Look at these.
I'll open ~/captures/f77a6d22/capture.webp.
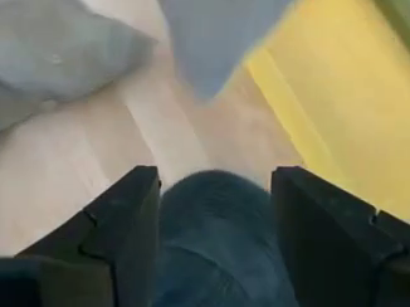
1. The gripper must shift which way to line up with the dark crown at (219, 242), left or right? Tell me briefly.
Right!
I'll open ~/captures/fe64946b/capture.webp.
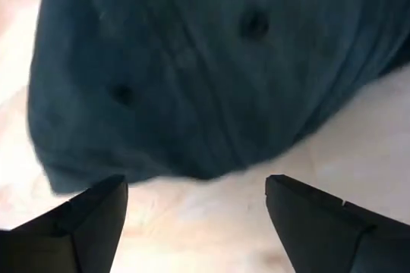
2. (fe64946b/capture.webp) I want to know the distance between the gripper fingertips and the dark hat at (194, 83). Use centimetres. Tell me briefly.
4.8 centimetres.
